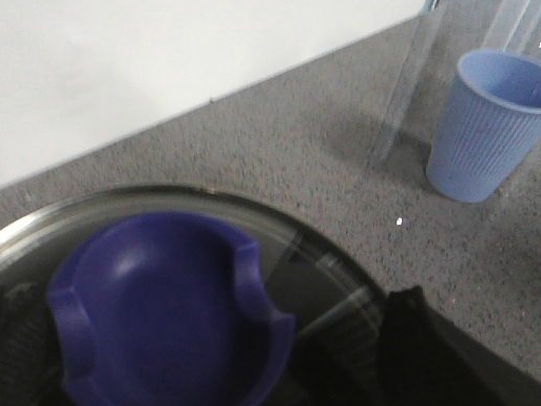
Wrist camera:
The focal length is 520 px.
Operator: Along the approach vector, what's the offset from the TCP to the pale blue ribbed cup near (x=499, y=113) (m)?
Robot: 0.263 metres.
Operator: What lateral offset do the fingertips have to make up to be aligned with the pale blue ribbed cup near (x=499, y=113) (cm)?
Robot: 20.3 centimetres to the right.
